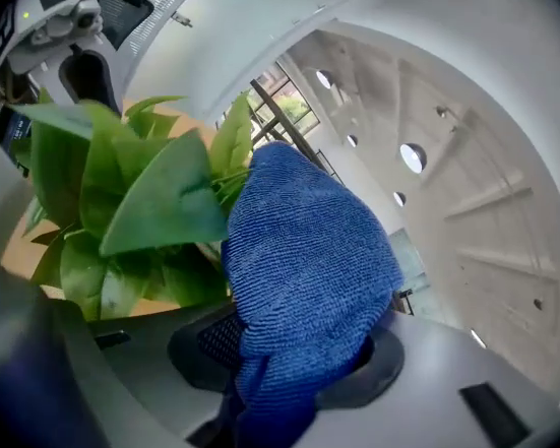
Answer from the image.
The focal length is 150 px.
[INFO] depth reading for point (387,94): 2.32 metres
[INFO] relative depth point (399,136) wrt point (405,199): -0.67 metres
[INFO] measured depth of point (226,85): 1.27 metres
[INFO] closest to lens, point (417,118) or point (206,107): Point (206,107)
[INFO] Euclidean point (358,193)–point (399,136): 2.21 metres
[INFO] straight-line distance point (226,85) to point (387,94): 3.42 metres
